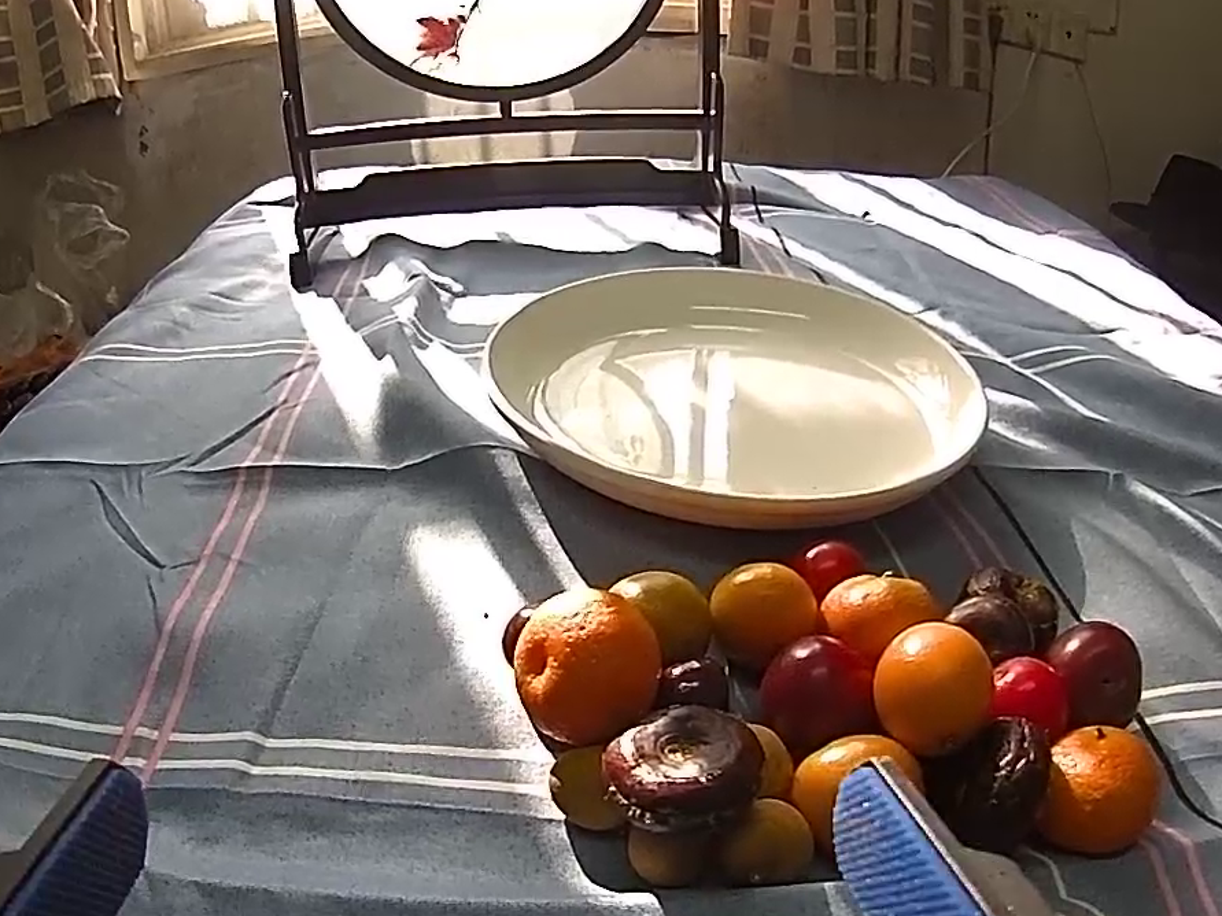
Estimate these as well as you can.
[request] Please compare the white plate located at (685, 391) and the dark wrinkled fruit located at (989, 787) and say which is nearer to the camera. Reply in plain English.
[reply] Of the white plate located at (685, 391) and the dark wrinkled fruit located at (989, 787), the shallower in depth is the dark wrinkled fruit.
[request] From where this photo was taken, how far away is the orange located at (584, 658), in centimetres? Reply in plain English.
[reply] Looking through the camera, the orange located at (584, 658) is about 22.9 cm away.
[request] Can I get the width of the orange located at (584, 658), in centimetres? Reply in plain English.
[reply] A grasp on the orange located at (584, 658) requires a jaw opening of about 4.2 cm.
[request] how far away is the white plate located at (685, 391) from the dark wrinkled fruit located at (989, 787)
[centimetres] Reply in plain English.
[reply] The dark wrinkled fruit located at (989, 787) and the white plate located at (685, 391) are 27.8 cm apart.
